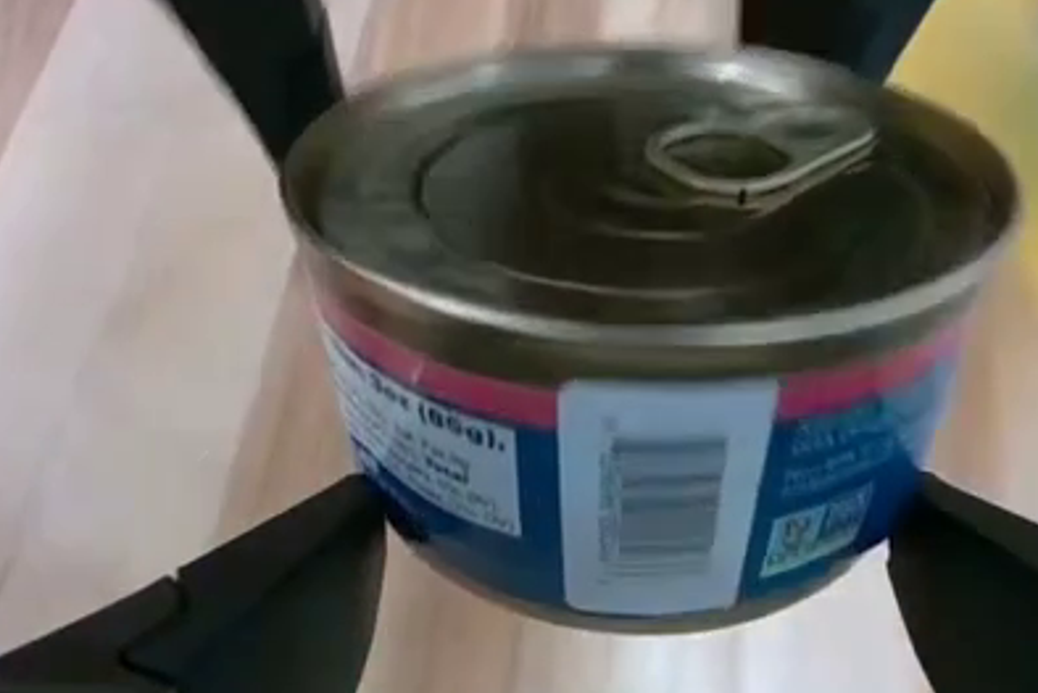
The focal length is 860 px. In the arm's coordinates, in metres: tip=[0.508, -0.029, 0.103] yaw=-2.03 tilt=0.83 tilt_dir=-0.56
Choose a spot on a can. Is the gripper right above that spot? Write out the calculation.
Can: pixel (652, 246)
Where the gripper would land: (642, 506)
Gap right in the image ≈ -0.005 m
Gap up in the image ≈ 0.017 m
Image right, in the arm's axes = (cos(yaw), sin(yaw)) = (cos(-2.03), sin(-2.03)) = (-0.443, -0.896)
Image up, in the arm's axes = (-sin(yaw), cos(yaw)) = (0.896, -0.443)
Move = gap right × image right + gap up × image up = -0.005 × (-0.443, -0.896) + 0.017 × (0.896, -0.443) = (0.017, -0.003) m
Target = tip + move = (0.508, -0.029) + (0.017, -0.003) = (0.525, -0.032) m
Length of the move = √(0.017² + (-0.003)²) = 0.017 m
Lined up (within 0.02 m)? 0.017 < 0.02, so yes
